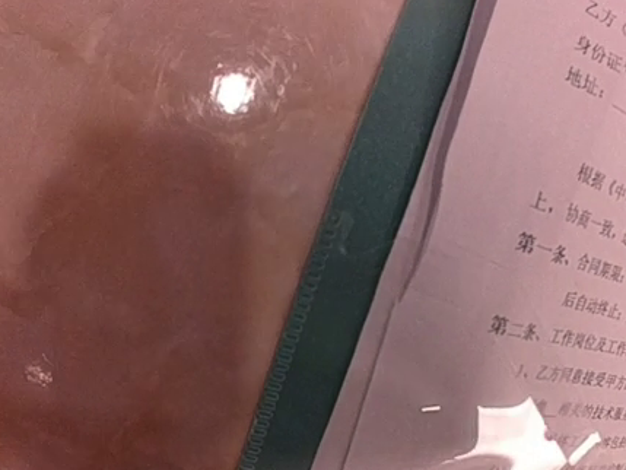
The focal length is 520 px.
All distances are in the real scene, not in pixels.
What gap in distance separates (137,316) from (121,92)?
38 mm

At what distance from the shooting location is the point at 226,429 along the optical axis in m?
0.092

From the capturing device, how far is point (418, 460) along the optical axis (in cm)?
10.2

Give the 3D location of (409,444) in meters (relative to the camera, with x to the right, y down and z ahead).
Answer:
(0.020, 0.044, 0.102)

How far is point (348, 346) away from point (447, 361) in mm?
22

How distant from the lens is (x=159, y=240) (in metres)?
0.086

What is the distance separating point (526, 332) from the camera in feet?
0.343

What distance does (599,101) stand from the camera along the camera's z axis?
0.102 metres

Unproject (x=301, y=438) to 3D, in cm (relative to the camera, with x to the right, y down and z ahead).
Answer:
(-0.3, 4.0, 9.6)

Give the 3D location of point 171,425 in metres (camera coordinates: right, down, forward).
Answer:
(-0.027, 0.035, 0.090)

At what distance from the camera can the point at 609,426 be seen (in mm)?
116

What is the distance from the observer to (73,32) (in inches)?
3.05

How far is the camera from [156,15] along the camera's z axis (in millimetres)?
81

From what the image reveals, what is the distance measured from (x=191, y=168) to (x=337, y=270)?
0.104 feet

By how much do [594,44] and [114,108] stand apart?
10.0 cm

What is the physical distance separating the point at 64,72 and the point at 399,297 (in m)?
0.073

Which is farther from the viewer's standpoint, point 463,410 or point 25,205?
point 463,410

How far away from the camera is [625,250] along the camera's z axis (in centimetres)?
10.9

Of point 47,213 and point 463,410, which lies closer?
point 47,213

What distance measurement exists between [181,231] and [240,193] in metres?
0.012
